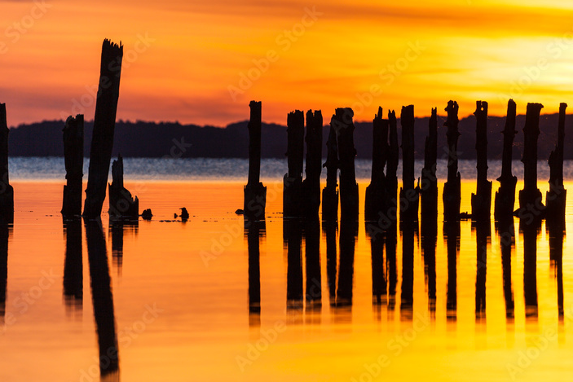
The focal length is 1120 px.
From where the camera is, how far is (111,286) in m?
14.1

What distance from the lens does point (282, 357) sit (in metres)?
9.38

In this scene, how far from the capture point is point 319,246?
2011cm

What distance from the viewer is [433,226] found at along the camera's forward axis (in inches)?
975

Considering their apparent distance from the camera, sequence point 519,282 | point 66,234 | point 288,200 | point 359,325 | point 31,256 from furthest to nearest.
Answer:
point 288,200
point 66,234
point 31,256
point 519,282
point 359,325

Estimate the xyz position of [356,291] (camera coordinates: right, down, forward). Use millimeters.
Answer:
(868, 1241, 13806)

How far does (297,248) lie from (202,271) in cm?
416

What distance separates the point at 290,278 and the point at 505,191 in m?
12.0

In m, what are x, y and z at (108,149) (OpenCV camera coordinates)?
(-3.86, -0.90, 24.47)

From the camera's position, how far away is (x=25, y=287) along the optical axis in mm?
13898

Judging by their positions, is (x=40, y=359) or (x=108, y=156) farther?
(x=108, y=156)

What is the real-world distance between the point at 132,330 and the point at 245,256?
742 centimetres

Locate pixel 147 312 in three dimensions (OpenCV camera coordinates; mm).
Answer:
(-1463, 1283, 11838)

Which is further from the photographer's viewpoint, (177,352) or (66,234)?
(66,234)

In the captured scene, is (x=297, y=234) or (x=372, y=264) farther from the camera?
(x=297, y=234)

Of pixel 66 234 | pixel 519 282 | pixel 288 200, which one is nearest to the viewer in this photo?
pixel 519 282

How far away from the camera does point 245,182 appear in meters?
71.0

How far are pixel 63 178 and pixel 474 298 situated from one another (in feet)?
207

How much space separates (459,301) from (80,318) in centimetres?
431

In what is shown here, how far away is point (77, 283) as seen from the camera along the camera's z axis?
47.1 ft

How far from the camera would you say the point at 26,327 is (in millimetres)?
10838

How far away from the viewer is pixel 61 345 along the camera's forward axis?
9.84 meters

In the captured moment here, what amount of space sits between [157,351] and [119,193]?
17502mm
